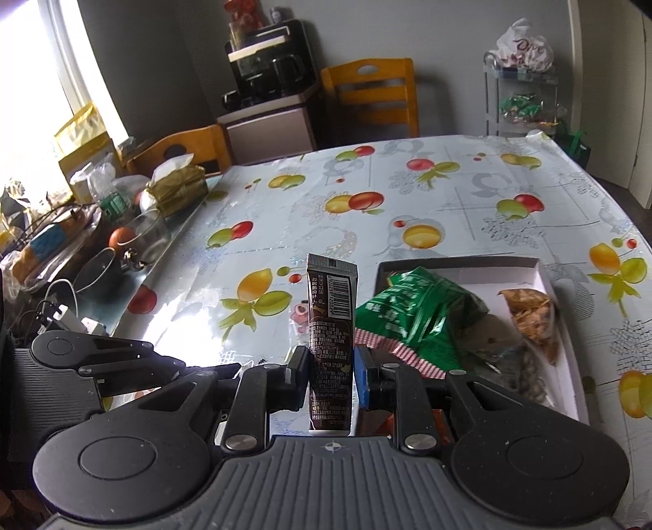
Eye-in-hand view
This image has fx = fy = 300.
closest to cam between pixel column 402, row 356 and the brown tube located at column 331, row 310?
The brown tube located at column 331, row 310.

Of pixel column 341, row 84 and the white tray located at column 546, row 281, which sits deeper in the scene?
Pixel column 341, row 84.

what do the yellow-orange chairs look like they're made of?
Wood, by the look of it

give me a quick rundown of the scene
A table with a fruit-print cover fills most of the view, with the black gripper in front around a dark upright package. A shallow box holding a green packet and other wrappers sits to the right, and clutter is piled on the left. Wooden chairs, a black coffee-type machine and a wire shelf are in the background.

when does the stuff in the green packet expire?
Can't tell from the photo

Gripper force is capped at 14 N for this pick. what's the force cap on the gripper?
14 N

